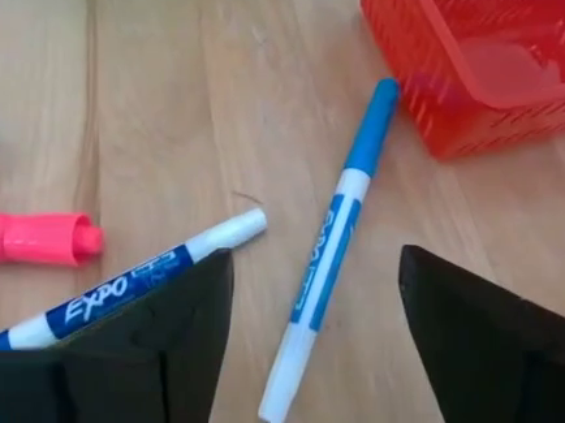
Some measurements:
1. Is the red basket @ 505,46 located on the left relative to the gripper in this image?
No
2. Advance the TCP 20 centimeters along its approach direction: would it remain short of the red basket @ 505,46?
No
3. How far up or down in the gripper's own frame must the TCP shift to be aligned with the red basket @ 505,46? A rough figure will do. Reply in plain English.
The gripper's vertical error to the red basket @ 505,46, expressed in its own frame, is 5 centimeters up.
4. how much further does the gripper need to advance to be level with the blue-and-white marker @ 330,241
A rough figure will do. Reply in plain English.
In the gripper's forward direction, the gap from the tips to the blue-and-white marker @ 330,241 measures 3 centimeters.
